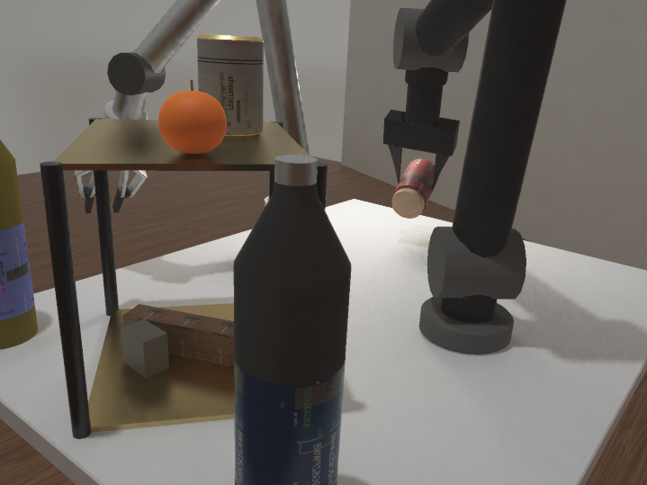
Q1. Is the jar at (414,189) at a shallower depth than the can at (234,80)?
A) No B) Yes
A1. A

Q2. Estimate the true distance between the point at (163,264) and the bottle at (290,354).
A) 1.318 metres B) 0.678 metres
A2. B

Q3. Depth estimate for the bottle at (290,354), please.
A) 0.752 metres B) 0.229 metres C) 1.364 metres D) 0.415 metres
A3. D

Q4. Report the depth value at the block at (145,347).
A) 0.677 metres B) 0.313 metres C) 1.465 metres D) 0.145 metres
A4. A

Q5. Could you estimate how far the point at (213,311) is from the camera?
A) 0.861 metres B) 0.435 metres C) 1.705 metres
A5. A

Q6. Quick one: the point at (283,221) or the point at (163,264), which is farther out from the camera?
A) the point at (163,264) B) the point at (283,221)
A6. A

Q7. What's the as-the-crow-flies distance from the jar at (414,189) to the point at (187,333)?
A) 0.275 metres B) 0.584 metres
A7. B

